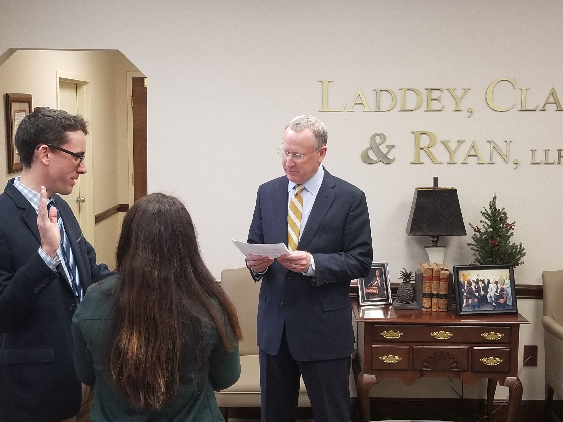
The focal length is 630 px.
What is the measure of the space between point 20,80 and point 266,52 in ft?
6.57

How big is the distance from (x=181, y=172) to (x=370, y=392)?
1937mm

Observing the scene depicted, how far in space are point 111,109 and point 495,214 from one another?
4515 millimetres

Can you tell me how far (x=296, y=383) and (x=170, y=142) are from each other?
1.83 meters

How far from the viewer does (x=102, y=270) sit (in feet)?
8.98

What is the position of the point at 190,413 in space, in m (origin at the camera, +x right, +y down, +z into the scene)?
(-0.27, 0.60, 1.87)

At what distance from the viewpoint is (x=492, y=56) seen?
3.98m

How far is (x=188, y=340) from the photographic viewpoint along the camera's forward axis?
69.8 inches

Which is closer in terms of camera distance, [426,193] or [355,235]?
[355,235]

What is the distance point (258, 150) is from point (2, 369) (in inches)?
88.3

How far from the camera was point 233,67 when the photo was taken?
4070 mm

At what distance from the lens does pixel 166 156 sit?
415cm

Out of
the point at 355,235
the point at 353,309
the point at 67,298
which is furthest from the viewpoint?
the point at 353,309

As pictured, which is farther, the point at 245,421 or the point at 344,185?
the point at 245,421

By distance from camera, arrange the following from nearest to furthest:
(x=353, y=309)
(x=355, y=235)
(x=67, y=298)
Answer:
(x=67, y=298) → (x=355, y=235) → (x=353, y=309)

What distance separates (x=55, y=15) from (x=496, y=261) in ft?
10.4

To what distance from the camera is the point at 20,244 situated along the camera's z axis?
7.43ft

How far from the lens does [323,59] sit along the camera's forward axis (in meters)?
4.04

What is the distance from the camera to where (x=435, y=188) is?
12.8ft

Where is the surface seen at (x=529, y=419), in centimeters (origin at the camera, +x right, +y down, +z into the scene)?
(167, 141, 422)

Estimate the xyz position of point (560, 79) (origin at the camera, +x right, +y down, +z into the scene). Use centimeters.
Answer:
(178, -84, 398)

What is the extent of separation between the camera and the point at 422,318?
365 cm

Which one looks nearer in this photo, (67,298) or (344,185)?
(67,298)
